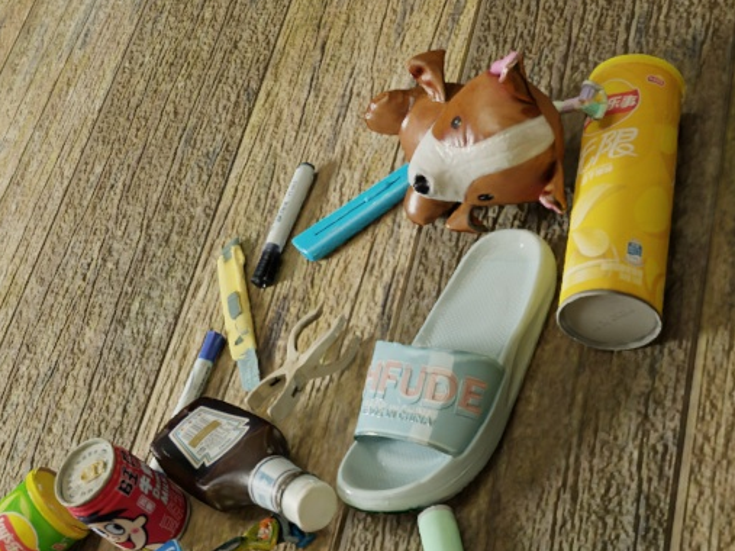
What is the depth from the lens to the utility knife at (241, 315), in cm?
116.2
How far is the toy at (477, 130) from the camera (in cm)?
99.8
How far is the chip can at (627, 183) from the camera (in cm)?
93.2
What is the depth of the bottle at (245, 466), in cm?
100.9
